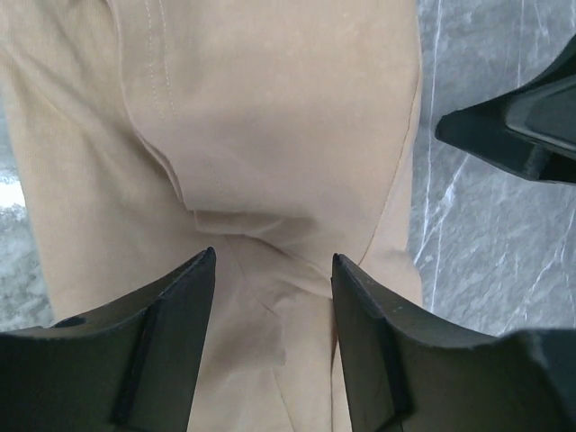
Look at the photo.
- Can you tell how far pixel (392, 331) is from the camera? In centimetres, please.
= 7.0
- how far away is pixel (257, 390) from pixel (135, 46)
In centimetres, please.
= 19.6
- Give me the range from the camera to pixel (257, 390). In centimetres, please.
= 20.8
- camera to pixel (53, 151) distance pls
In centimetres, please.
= 15.4
